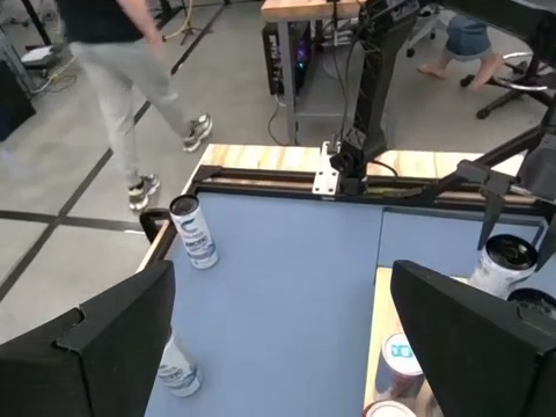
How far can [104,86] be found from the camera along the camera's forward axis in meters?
1.65

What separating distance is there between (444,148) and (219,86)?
174.0cm

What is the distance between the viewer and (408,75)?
109.86 inches

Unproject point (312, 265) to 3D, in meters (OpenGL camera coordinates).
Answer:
(0.064, -0.109, -0.719)

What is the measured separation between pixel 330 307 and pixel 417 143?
6.007 ft

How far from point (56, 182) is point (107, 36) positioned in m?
1.34

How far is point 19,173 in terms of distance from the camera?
253.8 centimetres

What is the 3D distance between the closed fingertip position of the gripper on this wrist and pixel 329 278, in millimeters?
601

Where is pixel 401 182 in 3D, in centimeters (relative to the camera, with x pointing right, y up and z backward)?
(26.2, 5.5, -82.4)

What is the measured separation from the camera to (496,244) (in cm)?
47.6

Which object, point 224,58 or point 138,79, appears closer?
point 138,79

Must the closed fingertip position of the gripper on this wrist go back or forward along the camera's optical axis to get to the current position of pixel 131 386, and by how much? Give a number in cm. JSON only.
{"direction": "back", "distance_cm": 3.5}

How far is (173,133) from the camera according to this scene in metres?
2.62

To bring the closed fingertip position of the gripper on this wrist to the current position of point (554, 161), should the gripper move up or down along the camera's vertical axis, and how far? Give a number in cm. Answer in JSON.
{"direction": "up", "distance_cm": 6.6}

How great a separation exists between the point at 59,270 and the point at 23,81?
7.254ft

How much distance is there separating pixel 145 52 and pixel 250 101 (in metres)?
1.23

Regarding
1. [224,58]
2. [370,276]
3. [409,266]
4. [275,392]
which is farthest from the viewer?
[224,58]

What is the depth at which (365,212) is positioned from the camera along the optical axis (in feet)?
2.62

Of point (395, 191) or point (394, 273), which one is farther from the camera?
point (395, 191)

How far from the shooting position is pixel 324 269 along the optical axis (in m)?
0.71

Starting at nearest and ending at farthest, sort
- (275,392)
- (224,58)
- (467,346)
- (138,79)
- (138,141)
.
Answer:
(467,346) < (275,392) < (138,79) < (138,141) < (224,58)

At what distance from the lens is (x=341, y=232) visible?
2.525 ft

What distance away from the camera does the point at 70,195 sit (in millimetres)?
2289

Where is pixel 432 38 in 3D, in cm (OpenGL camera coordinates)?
(125.3, 138.1, -314.6)

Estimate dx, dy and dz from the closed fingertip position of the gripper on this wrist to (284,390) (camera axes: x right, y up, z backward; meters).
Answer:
(0.007, -0.254, -0.451)

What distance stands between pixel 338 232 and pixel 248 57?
2916mm
